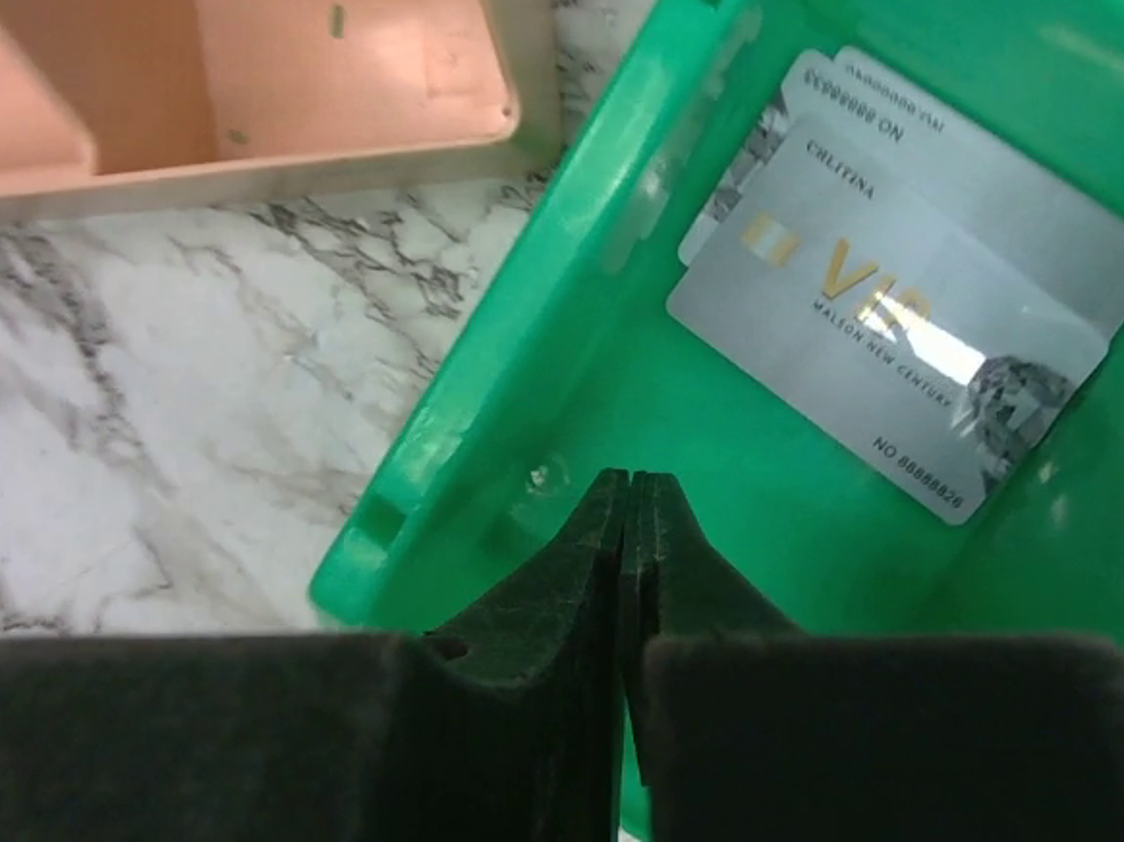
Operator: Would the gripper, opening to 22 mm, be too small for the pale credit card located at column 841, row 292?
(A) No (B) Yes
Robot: (B) Yes
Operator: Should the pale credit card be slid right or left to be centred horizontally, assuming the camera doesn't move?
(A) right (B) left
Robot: (B) left
